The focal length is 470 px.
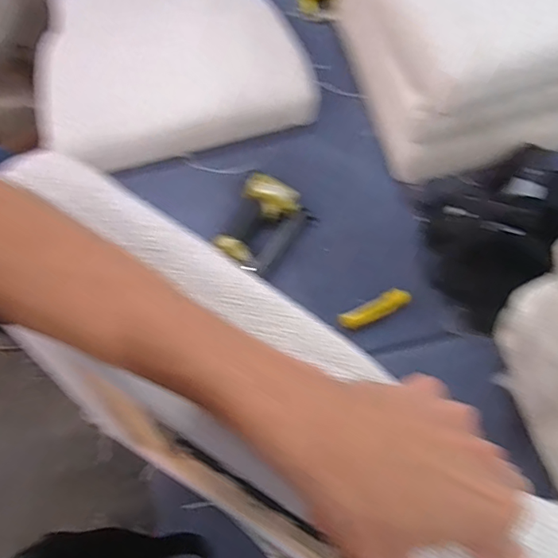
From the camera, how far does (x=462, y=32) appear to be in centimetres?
75.4

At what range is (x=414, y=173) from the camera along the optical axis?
901 millimetres

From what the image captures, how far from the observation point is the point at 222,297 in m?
0.264

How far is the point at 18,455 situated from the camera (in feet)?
5.257

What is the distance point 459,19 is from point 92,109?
674 millimetres

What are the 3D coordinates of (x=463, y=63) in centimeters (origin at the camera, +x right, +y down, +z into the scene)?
(27.4, -31.8, 73.9)

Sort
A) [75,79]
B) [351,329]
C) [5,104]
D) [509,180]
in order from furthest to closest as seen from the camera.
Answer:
[5,104], [75,79], [509,180], [351,329]

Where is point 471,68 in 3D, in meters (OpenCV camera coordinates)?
(0.284, -0.307, 0.732)

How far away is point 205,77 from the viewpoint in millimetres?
1021

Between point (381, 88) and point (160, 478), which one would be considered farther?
point (381, 88)

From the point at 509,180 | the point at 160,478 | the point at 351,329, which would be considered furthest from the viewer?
the point at 509,180

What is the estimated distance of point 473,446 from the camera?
21.2cm

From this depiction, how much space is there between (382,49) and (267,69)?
0.243m

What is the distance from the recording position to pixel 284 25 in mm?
1064

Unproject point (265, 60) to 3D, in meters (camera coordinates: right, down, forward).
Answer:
(-0.030, -0.453, 1.033)

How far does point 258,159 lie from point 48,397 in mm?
1229

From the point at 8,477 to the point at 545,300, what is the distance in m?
1.737

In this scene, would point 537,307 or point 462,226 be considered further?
point 462,226

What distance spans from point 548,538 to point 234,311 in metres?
0.221

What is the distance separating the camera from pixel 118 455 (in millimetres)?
1388

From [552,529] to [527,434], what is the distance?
473 mm

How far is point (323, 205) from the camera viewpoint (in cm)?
90.3
